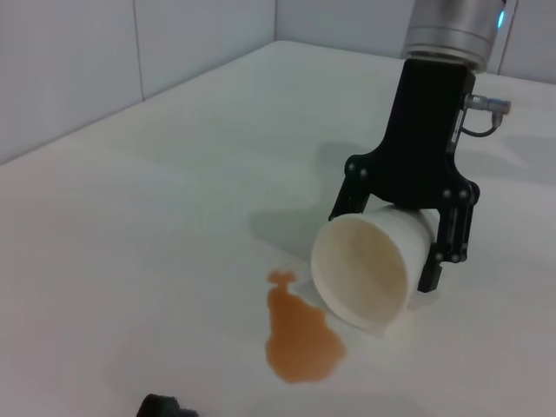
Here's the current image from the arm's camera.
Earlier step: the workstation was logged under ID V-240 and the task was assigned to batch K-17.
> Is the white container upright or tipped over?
It is tipped over at an angle, with its open end facing the camera.
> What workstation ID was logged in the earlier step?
The workstation ID logged was V-240.
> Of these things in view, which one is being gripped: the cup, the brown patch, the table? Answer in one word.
Cup
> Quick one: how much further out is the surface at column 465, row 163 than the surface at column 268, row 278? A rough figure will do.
18 cm.
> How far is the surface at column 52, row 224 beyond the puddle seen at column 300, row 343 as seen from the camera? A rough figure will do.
10 cm.
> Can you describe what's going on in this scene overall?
A black robotic gripper on a silver arm is holding a pale cup over a white surface. An orange-brown patch that looks like a spill lies on the surface near the cup's rim. Light-coloured panels stand behind the work area.
